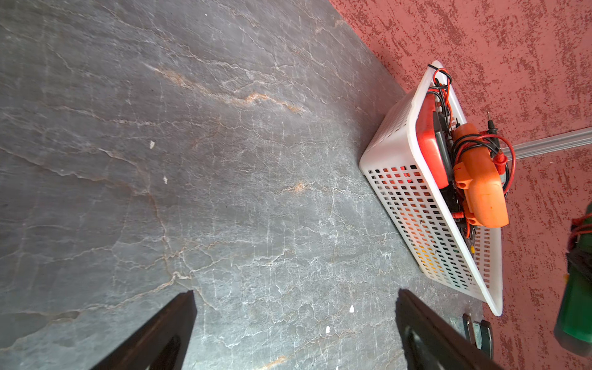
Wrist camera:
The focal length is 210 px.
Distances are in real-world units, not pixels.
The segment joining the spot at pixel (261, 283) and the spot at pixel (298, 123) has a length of 0.19 meters.
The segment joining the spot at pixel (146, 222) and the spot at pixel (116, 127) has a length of 0.07 meters.
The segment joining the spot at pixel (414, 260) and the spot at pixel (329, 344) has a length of 0.26 meters.
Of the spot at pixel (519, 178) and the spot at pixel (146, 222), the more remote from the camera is the spot at pixel (519, 178).
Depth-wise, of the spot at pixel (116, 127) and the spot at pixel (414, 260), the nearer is the spot at pixel (116, 127).
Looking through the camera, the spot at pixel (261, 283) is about 0.21 meters away.
